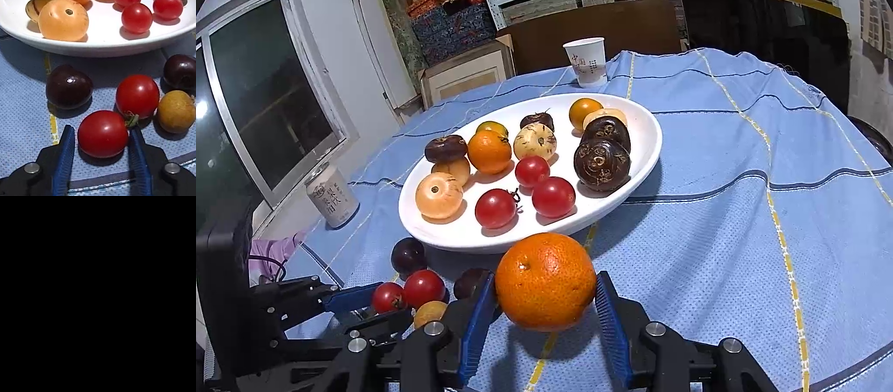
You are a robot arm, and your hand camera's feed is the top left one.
Question: Which is at a greater distance from the camera, the spot at (131,85) or the spot at (35,7)?
Answer: the spot at (35,7)

Question: From the camera's point of view, is the red tomato at (103,133) or the spot at (102,1) farther away?
Answer: the spot at (102,1)

Question: How far is the plate at (104,50) located from the yellow-brown fruit at (176,112)?
Answer: about 6.3 cm

Question: Order the spot at (13,41) and the yellow-brown fruit at (176,112) by distance to the camera: which is closest?
Answer: the yellow-brown fruit at (176,112)

Question: Depth estimate for the plate at (104,50), please.
Answer: about 13.1 cm

